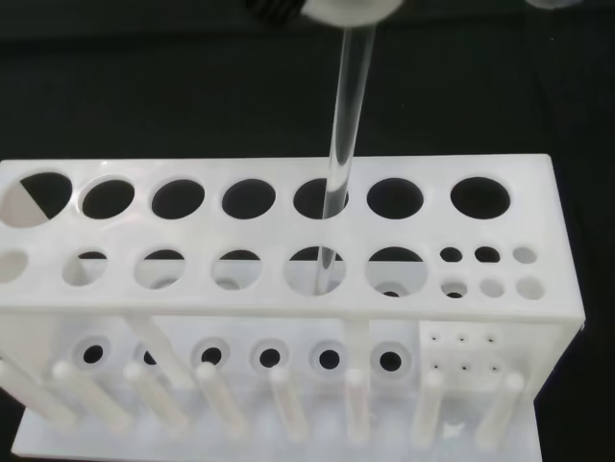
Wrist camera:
**Question:** Is point column 54, row 201 nearer to the camera than the rod located at column 345, row 125, or the other way round?
**Answer:** the rod located at column 345, row 125

**Question:** Is point column 293, row 108 nearer to the camera than point column 6, row 427, or the other way round?
**Answer:** point column 6, row 427

**Question:** Is point column 425, row 115 nearer to the camera than point column 121, row 409, or the other way round?
**Answer:** point column 121, row 409

**Question:** is the camera less than 0.8 metres away from point column 582, row 117
**Answer:** yes

**Question:** What's the range from the camera to point column 504, row 49? Give it in m.
**Answer:** 0.391 metres

